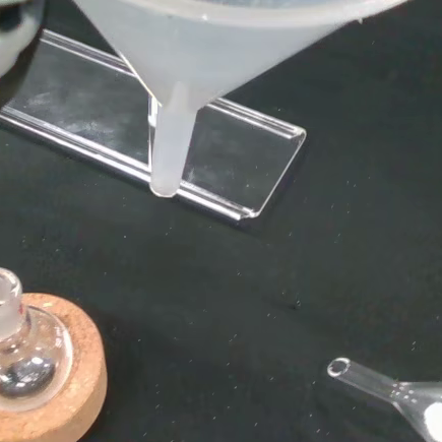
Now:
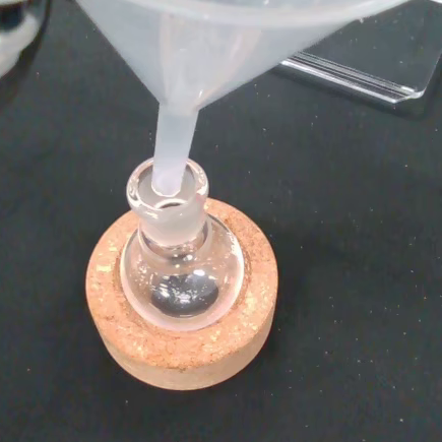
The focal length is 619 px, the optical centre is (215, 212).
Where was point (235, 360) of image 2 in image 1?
[56, 438]
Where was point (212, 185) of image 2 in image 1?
[72, 284]
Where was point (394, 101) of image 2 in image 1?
[238, 218]
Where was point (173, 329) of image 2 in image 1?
[5, 410]
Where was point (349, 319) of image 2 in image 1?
[169, 405]
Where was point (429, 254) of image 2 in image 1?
[246, 350]
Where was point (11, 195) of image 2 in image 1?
out of view
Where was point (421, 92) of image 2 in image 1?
[257, 213]
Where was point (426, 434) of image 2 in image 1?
out of view
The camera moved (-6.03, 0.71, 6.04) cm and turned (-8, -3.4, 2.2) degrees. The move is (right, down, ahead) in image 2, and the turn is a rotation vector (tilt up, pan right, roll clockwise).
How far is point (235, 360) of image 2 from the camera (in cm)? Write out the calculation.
In image 1: (56, 438)
Lens distortion: small
With the camera's turn undone = (56, 438) rotated by (8, 3.4, -2.2) degrees = (107, 347)
Parallax in x = 107 - 235 = -128 px
Pixels from centre = 107 - 215 = -108 px
Depth = (focal length · move right - pixels from centre · move ahead) / parallax = (619 · (-6.03) - (-108) · 6.04) / (-128) = (-3732.57 - (-652.32)) / (-128) = -3080.25 / (-128) = 24.1 cm
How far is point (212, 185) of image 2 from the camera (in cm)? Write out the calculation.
In image 1: (72, 284)
Lens distortion: small
With the camera's turn undone = (72, 284) rotated by (8, 3.4, -2.2) degrees = (112, 202)
Parallax in x = 112 - 212 = -100 px
Pixels from centre = 112 - 215 = -103 px
Depth = (focal length · move right - pixels from centre · move ahead) / parallax = (619 · (-6.03) - (-103) · 6.04) / (-100) = (-3732.57 - (-622.12)) / (-100) = -3110.45 / (-100) = 31.1 cm
